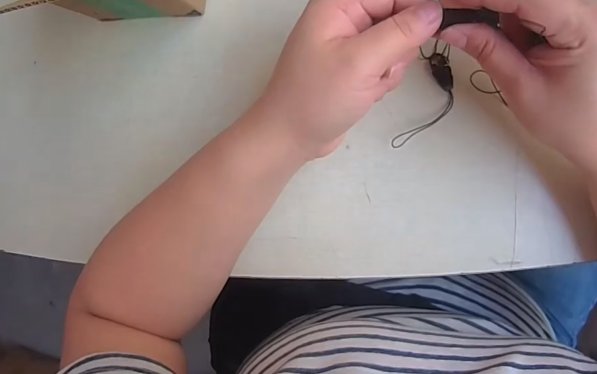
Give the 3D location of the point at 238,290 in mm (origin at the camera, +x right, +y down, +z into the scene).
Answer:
(-68, 110, 436)

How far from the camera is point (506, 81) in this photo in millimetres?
178

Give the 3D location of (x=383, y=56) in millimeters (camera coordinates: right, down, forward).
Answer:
(39, -62, 187)

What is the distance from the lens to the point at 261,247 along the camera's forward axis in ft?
1.011

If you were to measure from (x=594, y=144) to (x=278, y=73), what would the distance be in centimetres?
16.7

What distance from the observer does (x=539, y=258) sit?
26.6 centimetres

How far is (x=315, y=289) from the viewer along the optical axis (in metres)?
0.397

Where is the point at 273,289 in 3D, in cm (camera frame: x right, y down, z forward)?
(-2.7, 10.3, 41.3)

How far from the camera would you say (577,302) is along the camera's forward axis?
0.397m

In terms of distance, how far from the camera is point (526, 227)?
0.265 meters

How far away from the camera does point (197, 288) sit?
0.262 m

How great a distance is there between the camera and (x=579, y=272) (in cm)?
40.3

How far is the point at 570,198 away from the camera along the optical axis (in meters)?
0.252
